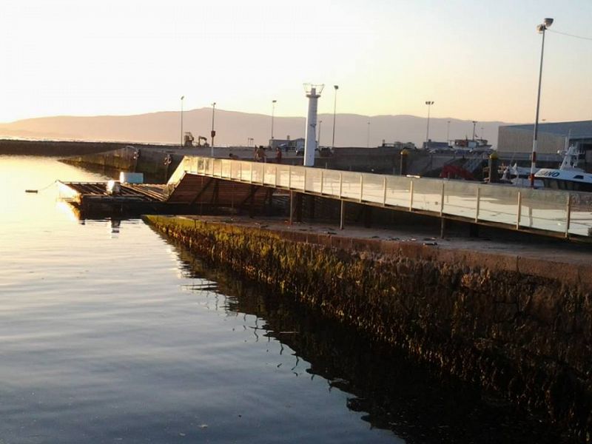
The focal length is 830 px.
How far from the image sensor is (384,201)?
26938 mm

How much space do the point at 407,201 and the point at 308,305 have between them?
5.36 m

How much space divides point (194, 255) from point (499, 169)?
4388 cm

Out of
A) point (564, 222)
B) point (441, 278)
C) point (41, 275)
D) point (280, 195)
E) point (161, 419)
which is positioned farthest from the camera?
point (280, 195)

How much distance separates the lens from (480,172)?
245 feet

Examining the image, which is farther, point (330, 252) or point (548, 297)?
point (330, 252)

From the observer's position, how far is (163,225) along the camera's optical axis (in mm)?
40031

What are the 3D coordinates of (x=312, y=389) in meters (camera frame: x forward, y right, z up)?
(15.62, 0.31, -3.16)

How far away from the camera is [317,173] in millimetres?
30703

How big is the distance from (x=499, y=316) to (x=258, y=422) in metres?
4.73

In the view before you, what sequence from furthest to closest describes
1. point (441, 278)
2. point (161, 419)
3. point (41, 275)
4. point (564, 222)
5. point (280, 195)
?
1. point (280, 195)
2. point (41, 275)
3. point (564, 222)
4. point (441, 278)
5. point (161, 419)

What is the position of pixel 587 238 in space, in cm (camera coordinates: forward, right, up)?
(1945, 686, -39)

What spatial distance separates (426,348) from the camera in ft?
54.9

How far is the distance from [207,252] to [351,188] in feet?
23.4

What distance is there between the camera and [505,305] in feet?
48.9

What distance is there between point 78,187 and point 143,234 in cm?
1878

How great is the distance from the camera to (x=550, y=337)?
1371cm

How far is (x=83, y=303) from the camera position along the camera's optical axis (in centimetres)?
2248

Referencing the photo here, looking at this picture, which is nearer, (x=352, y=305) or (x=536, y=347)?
(x=536, y=347)

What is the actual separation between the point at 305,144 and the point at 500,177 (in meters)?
30.5

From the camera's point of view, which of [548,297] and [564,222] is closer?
[548,297]

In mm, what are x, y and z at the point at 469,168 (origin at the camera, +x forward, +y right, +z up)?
(75500, 15829, 4894)

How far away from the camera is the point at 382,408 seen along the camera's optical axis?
14688 mm
